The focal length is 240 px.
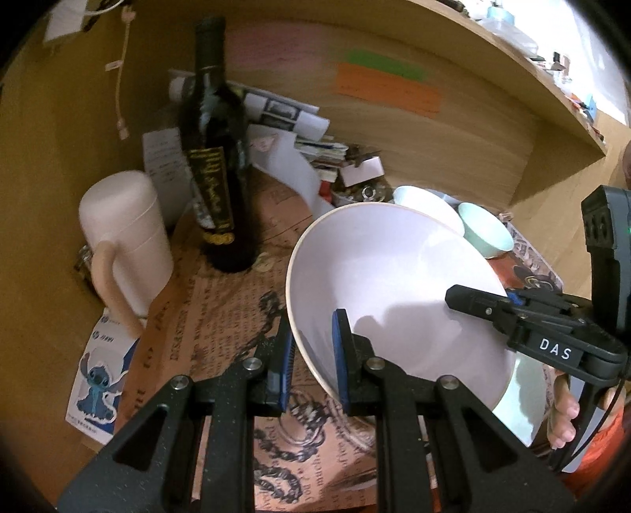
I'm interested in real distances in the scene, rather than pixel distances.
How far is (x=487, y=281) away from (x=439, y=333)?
0.053 m

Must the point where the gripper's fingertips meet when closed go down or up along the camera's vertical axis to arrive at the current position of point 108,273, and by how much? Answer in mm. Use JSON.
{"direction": "up", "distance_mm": 21}

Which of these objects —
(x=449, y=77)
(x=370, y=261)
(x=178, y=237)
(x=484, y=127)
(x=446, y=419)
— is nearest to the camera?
(x=446, y=419)

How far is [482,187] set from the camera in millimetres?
471

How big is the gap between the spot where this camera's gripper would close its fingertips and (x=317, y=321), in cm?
0.6

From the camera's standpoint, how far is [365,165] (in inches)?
14.74

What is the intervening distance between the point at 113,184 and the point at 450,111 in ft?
1.755

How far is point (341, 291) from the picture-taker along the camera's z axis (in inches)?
6.42

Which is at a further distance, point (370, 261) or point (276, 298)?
point (276, 298)

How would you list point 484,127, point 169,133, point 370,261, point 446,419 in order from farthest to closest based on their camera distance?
point 484,127, point 169,133, point 370,261, point 446,419

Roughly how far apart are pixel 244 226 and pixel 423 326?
209mm

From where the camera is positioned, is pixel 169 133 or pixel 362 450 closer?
pixel 362 450

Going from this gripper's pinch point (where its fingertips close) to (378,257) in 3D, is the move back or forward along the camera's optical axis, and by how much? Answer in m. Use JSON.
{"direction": "forward", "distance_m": 0.045}

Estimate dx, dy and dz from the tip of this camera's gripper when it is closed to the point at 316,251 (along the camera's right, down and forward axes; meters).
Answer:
(0.001, -0.036, 0.011)

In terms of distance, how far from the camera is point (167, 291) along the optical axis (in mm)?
217

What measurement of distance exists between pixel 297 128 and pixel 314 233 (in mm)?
208

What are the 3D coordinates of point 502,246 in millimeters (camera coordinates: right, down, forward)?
(385, -16, 390)

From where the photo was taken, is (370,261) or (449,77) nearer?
(370,261)

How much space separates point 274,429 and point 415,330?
137 mm

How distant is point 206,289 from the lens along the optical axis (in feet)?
0.894

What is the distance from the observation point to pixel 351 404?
65 millimetres

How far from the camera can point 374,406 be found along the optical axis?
0.066 meters

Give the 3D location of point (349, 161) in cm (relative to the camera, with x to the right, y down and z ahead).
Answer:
(5.4, -14.8, 36.7)

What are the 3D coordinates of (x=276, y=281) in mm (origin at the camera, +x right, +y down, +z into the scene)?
(-46, 32, 281)

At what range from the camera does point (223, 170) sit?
204 mm

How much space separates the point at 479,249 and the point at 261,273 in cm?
38.4

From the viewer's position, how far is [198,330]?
22.8cm
